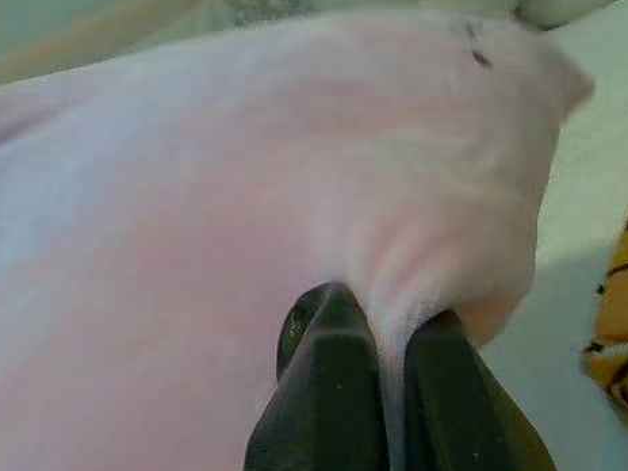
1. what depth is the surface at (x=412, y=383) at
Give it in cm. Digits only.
6.8
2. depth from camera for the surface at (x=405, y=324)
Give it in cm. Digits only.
7.7
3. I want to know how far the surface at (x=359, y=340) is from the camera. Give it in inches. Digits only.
2.8
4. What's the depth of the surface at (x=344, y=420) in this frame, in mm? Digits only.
61
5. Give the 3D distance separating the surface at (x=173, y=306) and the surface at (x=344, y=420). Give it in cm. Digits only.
7.2
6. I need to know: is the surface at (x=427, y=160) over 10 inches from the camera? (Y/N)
N
